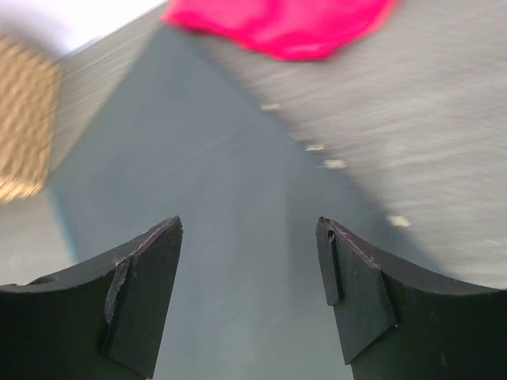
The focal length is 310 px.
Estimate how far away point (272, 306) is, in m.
0.238
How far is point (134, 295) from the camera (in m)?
0.093
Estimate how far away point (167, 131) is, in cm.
33.9
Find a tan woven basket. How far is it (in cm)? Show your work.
Pixel: (28, 75)
Edges: (30, 47), (30, 194)
Span in the image = 194 − 47 = 147 px
Actual span ≈ 26.3 cm
Depth = focal length × actual span / span in the image = 310 × 26.3 / 147 = 55.5 cm
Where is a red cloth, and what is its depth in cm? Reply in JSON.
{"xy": [287, 29], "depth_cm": 31.8}
